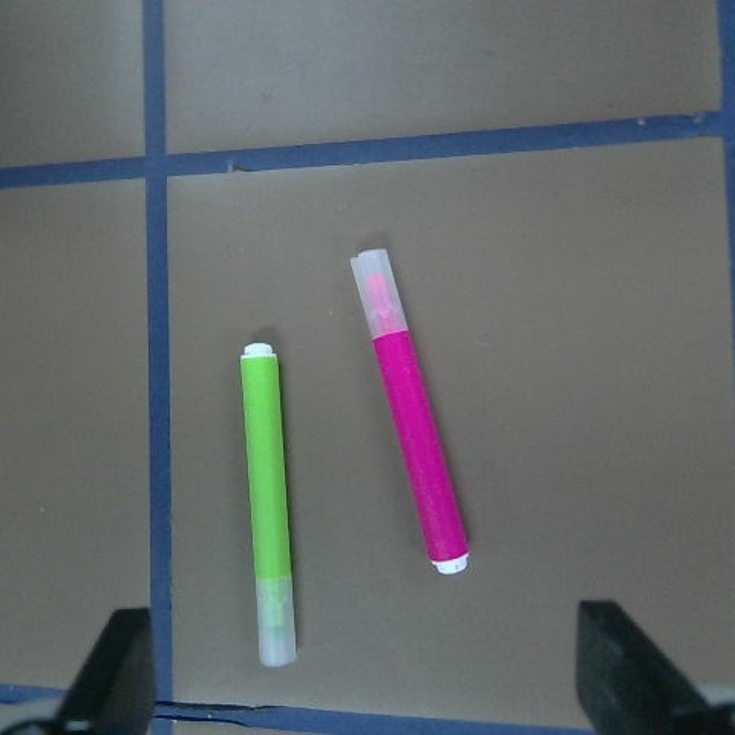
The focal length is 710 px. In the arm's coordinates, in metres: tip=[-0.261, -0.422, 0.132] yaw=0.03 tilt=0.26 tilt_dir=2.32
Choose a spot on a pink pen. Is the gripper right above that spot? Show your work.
Pink pen: pixel (443, 527)
Going straight down, the gripper lands at: (397, 533)
Gap right in the image ≈ 0.019 m
Gap up in the image ≈ 0.005 m
Image right, in the arm's axes = (cos(yaw), sin(yaw)) = (cos(0.03), sin(0.03)) = (1.000, 0.030)
Image up, in the arm's axes = (-sin(yaw), cos(yaw)) = (-0.030, 1.000)
Move = gap right × image right + gap up × image up = 0.019 × (1.000, 0.030) + 0.005 × (-0.030, 1.000) = (0.019, 0.006) m
New position = tip + move = (-0.261, -0.422) + (0.019, 0.006) = (-0.242, -0.416) m
Distance to move = √(0.019² + 0.006²) = 0.01992 m
Lined up (within 0.02 m)? 0.01992 < 0.02, so yes
